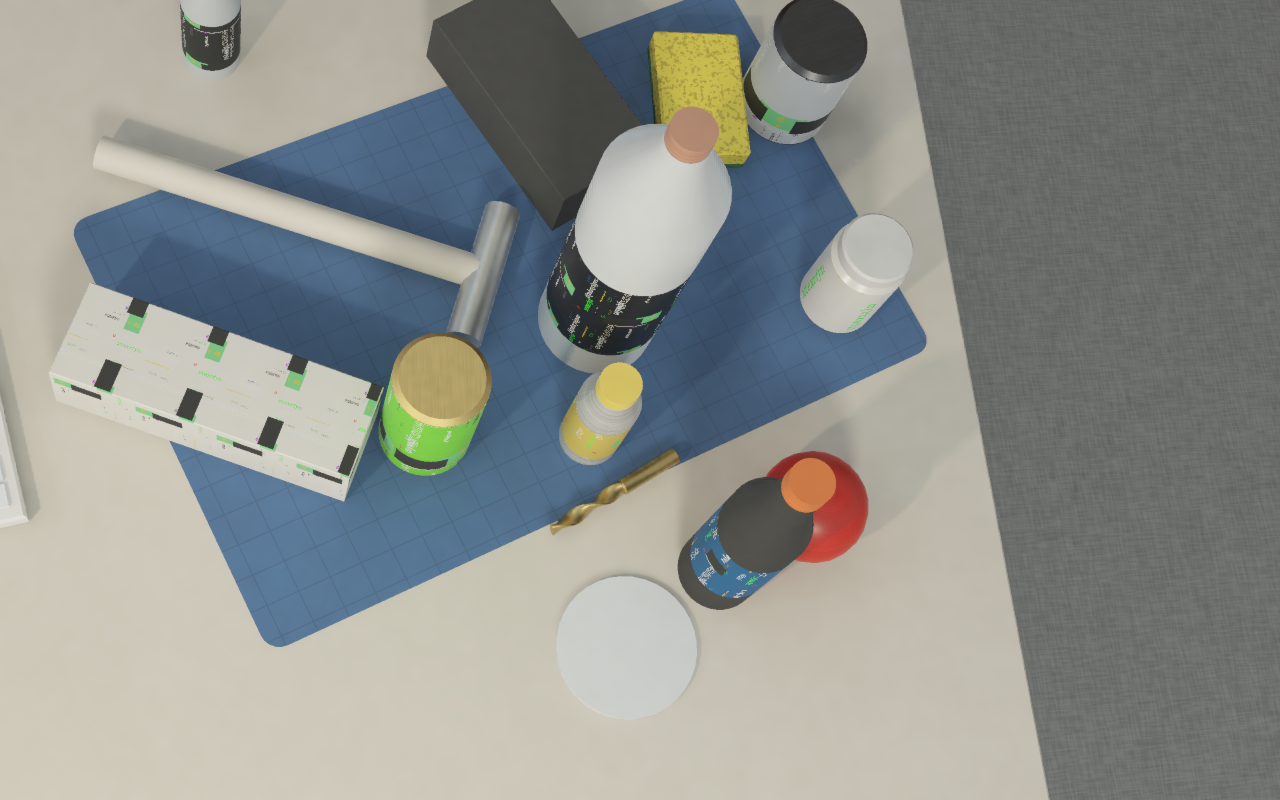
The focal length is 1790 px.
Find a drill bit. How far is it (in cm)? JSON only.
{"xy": [619, 489], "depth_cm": 130.0}
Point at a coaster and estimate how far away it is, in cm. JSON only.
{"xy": [626, 647], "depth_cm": 127.0}
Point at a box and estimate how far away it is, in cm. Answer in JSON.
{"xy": [531, 96], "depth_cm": 133.6}
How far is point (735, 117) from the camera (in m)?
1.403
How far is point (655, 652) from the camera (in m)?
1.273
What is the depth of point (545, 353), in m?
1.332
